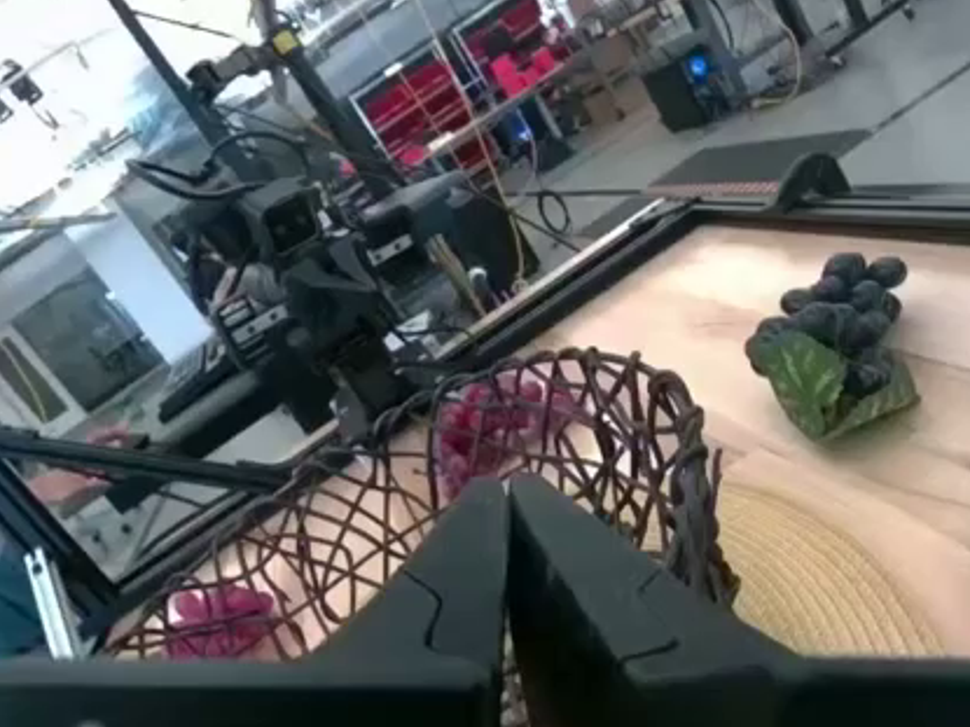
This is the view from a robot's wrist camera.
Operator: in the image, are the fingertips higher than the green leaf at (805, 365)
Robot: No
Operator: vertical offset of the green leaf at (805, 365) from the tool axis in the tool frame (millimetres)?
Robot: Down 66 mm
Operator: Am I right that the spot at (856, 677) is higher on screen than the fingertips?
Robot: No
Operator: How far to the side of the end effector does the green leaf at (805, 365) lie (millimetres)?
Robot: Right 169 mm
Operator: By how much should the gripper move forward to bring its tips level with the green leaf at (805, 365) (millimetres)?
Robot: 251 mm
